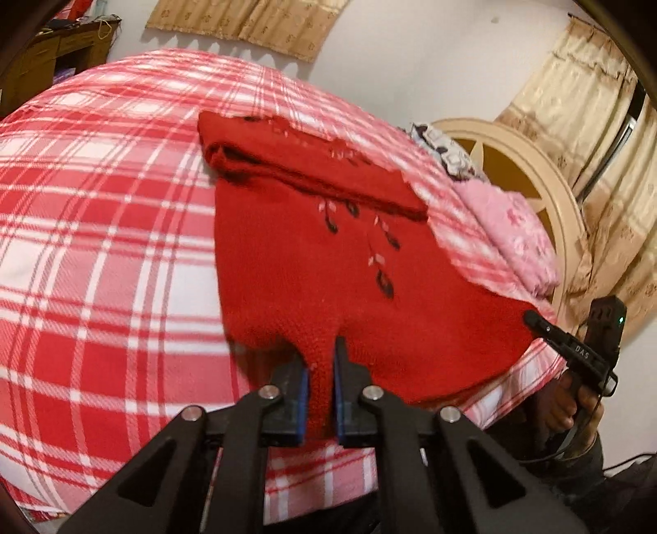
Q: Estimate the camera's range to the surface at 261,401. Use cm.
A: 7.5 cm
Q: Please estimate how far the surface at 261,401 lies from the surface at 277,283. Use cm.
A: 11.7 cm
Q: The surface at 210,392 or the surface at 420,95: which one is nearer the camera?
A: the surface at 210,392
